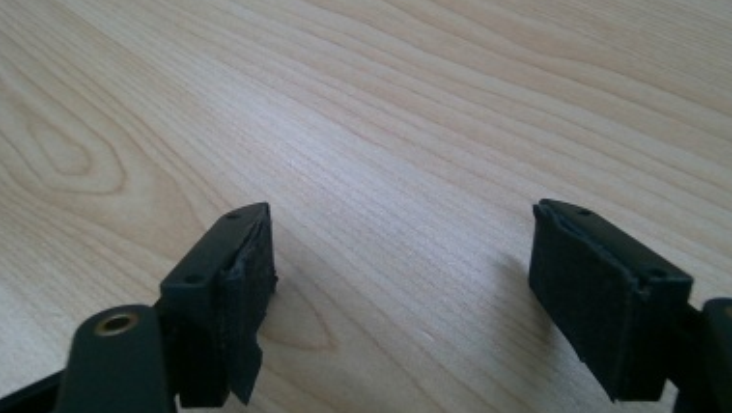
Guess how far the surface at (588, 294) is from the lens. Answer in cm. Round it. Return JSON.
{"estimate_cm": 7}
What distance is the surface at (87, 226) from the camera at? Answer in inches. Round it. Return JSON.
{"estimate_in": 5}
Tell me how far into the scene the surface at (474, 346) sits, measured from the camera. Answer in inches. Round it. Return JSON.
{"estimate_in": 4}
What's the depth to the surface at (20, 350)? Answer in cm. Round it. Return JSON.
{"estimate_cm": 10}
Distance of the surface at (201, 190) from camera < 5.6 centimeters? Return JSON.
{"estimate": false}
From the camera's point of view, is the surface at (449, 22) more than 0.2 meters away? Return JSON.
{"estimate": false}
